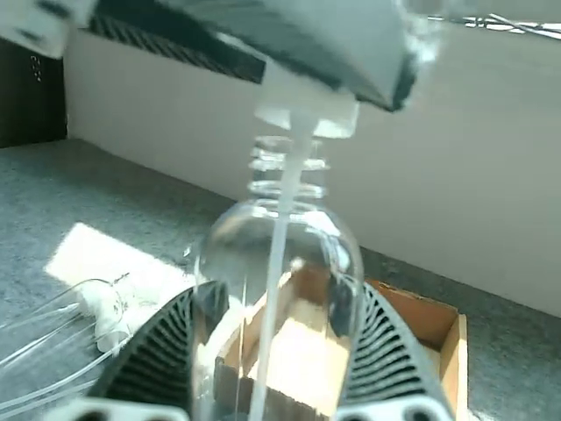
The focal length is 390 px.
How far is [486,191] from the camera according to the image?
42.3 cm

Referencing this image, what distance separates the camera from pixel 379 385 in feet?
0.28

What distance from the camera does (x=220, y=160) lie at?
576 millimetres

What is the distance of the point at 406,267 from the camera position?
1.566 feet

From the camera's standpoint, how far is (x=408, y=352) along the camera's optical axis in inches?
3.54

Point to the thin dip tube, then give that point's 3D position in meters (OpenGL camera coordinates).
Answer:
(280,210), at (-0.002, 0.000, -0.101)

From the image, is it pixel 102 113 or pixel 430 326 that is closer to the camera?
pixel 430 326

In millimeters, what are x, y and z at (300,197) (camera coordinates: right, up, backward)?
(3, 3, -103)

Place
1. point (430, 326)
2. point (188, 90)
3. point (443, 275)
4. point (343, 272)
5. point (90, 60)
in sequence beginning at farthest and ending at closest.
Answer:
point (90, 60) > point (188, 90) > point (443, 275) > point (430, 326) > point (343, 272)

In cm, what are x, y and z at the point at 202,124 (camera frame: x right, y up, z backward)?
(-12.6, 12.4, -57.0)

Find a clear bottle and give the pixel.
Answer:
[280, 249]

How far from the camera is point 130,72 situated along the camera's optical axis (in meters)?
0.60

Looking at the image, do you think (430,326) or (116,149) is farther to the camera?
(116,149)

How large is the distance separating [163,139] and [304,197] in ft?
1.84

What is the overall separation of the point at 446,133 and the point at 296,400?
390 millimetres

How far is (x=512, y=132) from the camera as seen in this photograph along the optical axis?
1.292ft

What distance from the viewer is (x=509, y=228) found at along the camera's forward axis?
424 millimetres

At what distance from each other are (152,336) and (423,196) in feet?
1.34

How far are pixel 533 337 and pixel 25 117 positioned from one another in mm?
766
